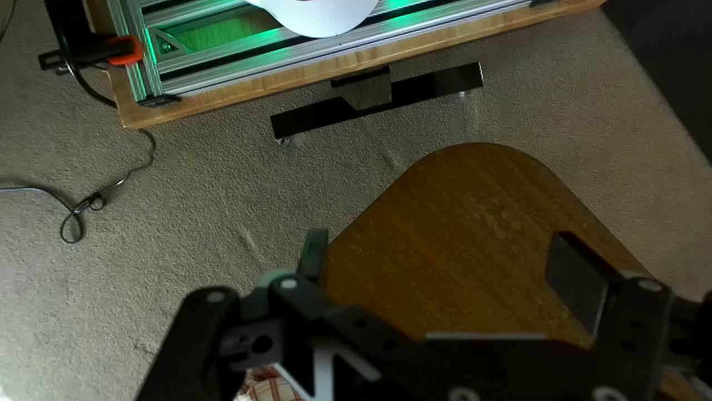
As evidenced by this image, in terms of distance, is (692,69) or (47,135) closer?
(692,69)

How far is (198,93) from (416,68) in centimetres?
80.8

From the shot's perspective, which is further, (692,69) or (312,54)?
(692,69)

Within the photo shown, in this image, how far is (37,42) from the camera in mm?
1322

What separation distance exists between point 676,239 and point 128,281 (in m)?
1.80

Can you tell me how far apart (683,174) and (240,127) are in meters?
1.38

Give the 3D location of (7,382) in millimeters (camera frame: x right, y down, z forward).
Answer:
(-1326, 681, 1543)

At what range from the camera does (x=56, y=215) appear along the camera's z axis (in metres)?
1.39

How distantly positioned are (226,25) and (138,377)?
1374 mm

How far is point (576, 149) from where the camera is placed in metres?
1.28

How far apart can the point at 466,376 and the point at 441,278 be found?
1.658 ft

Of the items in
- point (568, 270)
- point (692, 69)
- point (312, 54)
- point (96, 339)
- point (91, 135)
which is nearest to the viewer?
point (568, 270)

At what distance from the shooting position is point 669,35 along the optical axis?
1.22 meters

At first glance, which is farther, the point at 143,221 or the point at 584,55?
the point at 143,221

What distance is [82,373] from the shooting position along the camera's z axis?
1.50 metres

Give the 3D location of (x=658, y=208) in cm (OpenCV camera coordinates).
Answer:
(93.0, 1.9, 126.9)

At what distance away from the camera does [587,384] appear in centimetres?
7.2

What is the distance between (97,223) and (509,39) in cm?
147.7

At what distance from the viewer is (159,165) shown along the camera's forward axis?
4.399 ft

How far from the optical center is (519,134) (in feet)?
4.22

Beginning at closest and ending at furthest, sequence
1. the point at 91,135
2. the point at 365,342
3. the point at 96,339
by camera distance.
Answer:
the point at 365,342
the point at 91,135
the point at 96,339

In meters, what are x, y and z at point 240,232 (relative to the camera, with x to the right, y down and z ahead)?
(-0.393, 0.101, 1.350)

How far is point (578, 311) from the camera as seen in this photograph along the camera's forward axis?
13.8 centimetres
